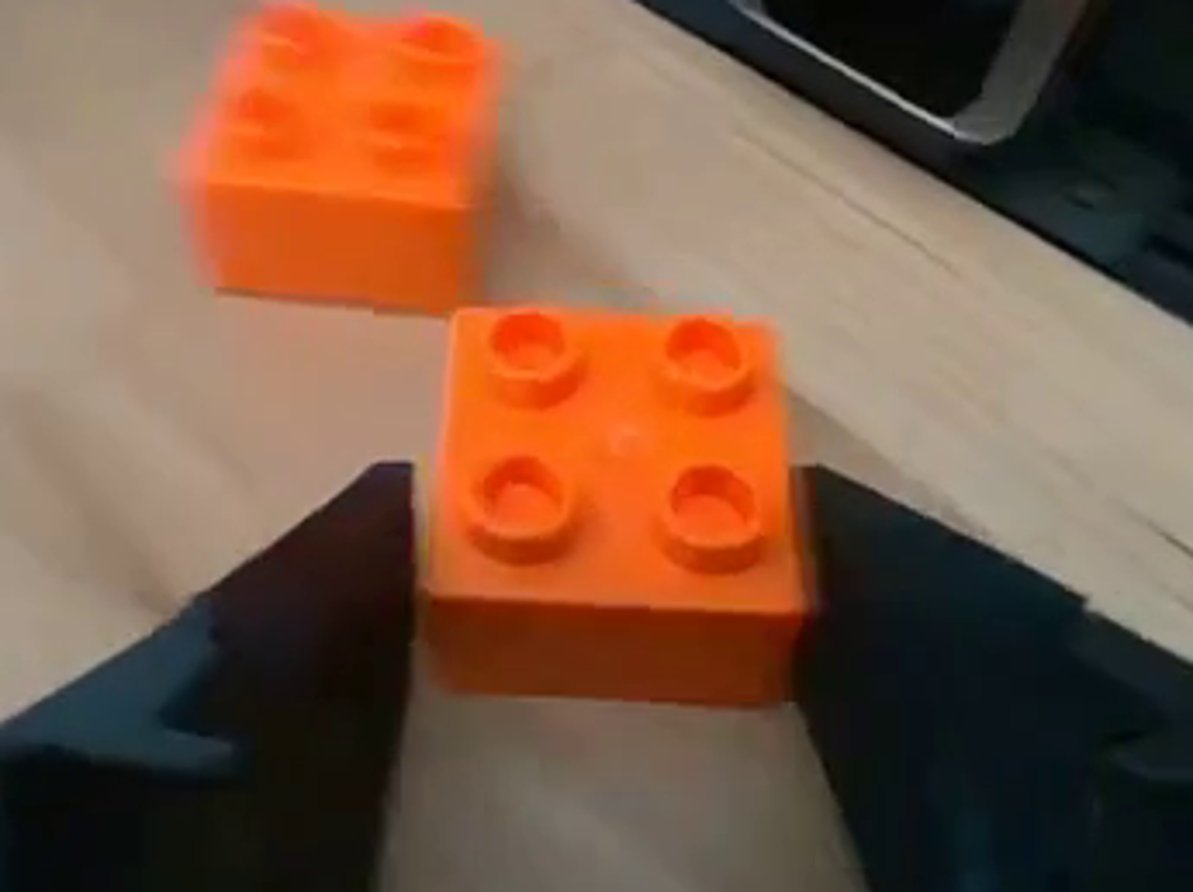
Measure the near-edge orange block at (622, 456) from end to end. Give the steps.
Physical size ≈ 3.6 cm
Edges: (612, 696), (628, 316)
Size in pixels = √((628 - 612)² + (696 - 316)²) = 380 px
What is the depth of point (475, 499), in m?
0.095
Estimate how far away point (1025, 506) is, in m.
0.120
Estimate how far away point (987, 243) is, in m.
0.145
